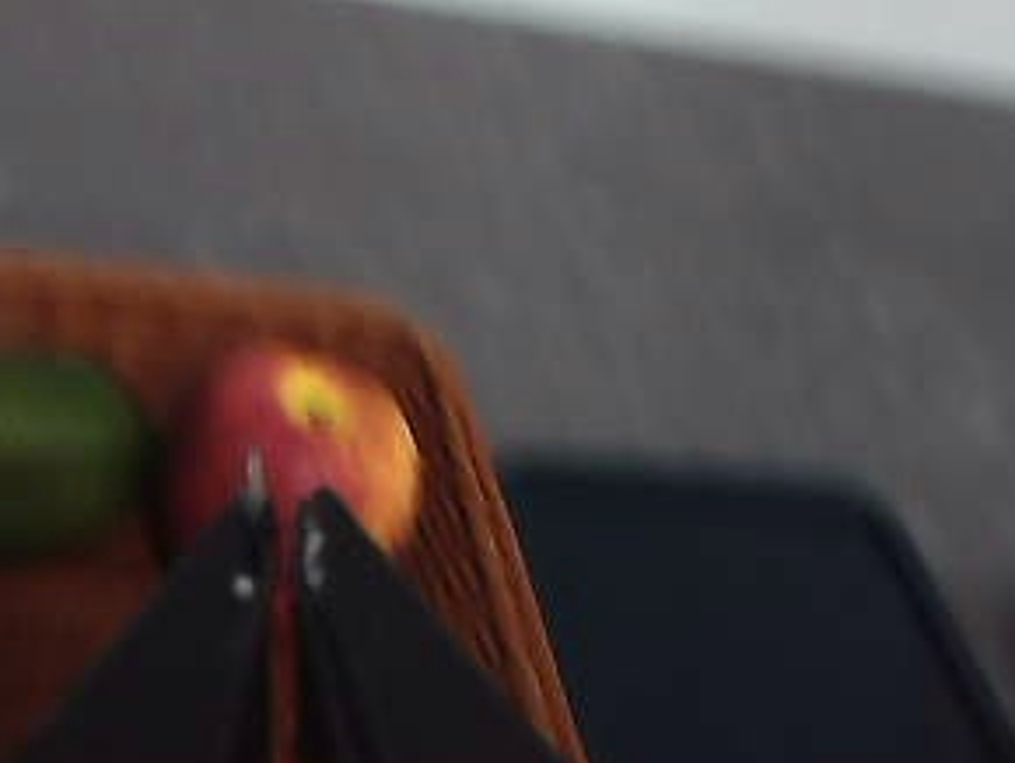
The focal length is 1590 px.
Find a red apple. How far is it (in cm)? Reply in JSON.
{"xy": [288, 407], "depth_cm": 43.4}
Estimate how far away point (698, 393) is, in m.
0.625
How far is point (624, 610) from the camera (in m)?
0.515
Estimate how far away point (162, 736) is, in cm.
8.9
